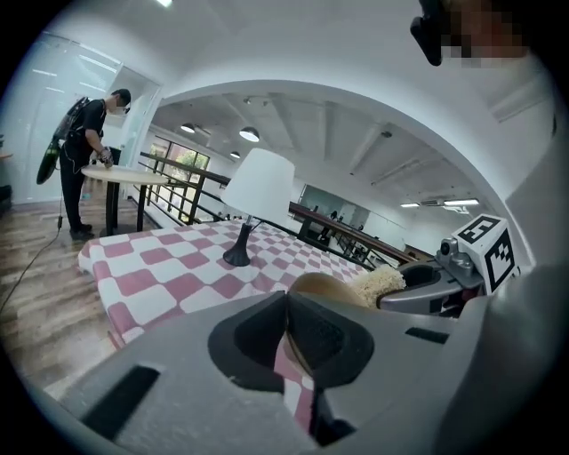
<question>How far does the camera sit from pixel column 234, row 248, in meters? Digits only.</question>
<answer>0.4</answer>
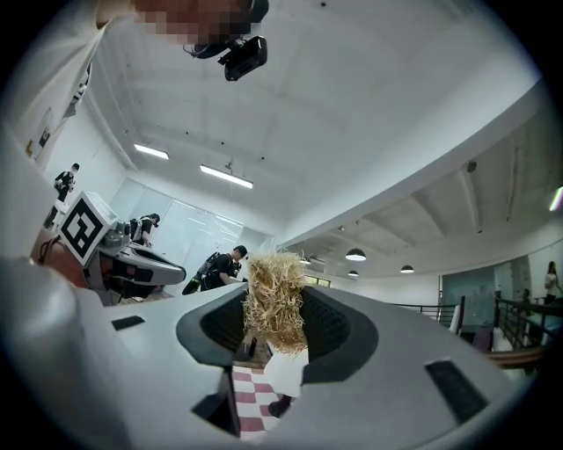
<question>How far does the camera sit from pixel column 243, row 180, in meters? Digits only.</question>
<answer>2.6</answer>
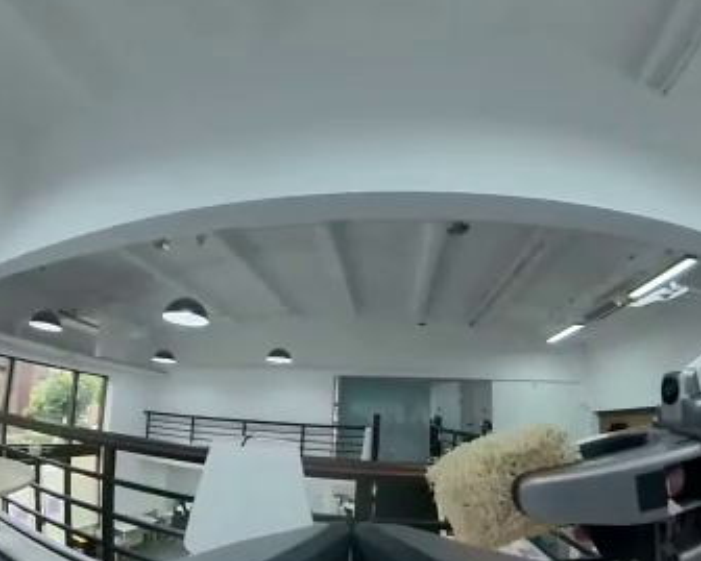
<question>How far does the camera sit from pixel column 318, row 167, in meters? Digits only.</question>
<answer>1.6</answer>
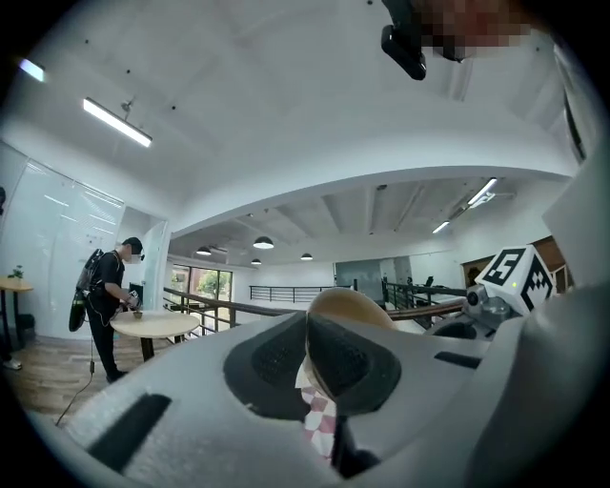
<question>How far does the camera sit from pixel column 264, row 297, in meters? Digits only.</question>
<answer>8.1</answer>
